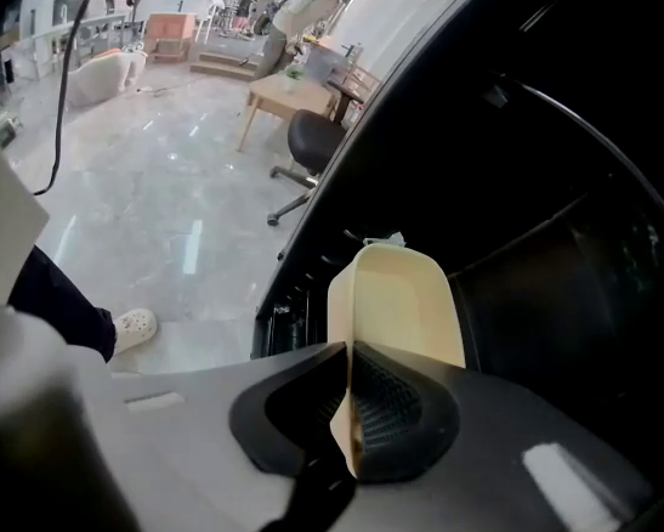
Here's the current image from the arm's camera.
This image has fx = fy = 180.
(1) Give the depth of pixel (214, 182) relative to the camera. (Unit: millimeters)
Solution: 936
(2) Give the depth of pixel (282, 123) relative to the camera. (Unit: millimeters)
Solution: 1473
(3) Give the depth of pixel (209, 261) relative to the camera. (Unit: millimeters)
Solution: 776
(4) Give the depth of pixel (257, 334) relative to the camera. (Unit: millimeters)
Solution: 697
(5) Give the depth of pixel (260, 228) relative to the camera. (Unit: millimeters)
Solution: 946
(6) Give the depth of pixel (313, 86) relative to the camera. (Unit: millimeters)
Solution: 1177
